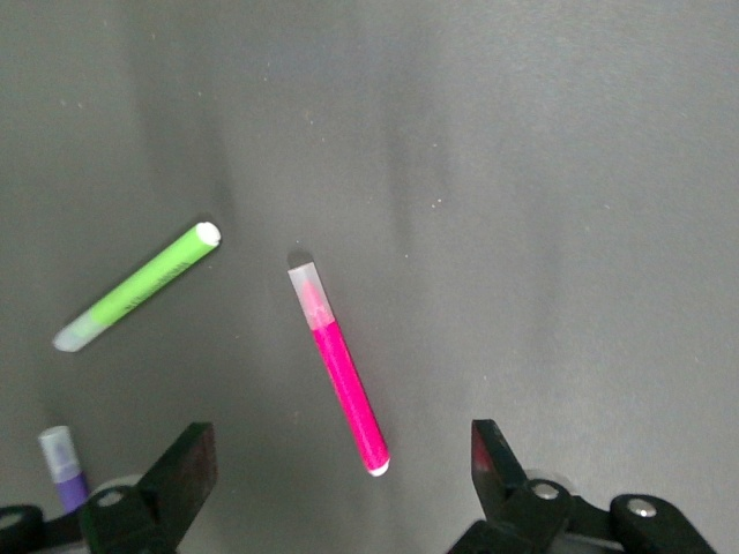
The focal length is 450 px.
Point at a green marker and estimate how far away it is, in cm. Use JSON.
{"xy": [201, 239], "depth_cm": 24.5}
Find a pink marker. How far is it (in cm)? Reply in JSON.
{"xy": [321, 322], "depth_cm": 25.3}
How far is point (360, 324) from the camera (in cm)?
25.4
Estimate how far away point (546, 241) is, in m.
0.227
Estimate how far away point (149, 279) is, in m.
0.256
